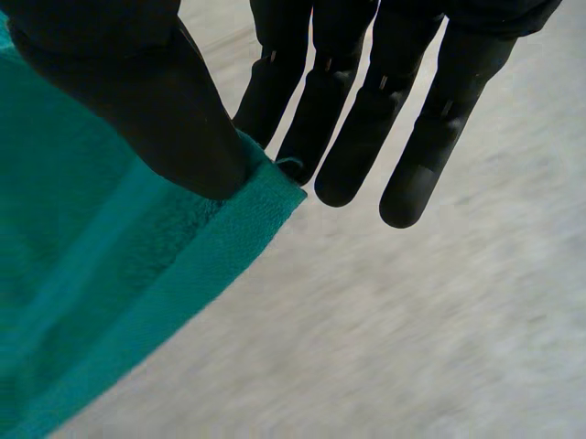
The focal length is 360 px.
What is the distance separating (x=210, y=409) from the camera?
50.1 centimetres

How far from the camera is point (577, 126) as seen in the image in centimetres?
75.5

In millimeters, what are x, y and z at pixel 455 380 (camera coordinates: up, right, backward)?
(-270, 272, -587)

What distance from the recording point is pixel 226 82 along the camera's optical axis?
606mm

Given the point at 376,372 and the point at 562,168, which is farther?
the point at 562,168

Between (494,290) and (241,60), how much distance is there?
0.60 metres

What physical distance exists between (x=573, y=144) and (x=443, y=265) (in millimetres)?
416

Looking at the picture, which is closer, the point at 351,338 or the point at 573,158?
the point at 351,338

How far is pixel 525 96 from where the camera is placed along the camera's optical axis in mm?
741

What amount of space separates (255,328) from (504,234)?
0.48 m

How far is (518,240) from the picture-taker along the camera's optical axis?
66.8cm

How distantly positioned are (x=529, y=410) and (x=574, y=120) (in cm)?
58.8

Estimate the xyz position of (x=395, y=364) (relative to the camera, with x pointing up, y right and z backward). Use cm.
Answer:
(-23.6, 16.8, -57.2)

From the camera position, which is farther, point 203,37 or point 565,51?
point 565,51

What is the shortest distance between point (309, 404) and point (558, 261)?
1.772 feet

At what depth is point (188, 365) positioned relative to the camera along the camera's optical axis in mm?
507

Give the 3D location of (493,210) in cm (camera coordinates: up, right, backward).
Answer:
(1.1, 38.1, -67.0)

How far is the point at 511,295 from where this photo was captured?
642mm

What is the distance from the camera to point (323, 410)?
53.4cm

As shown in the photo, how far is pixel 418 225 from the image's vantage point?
2.069ft
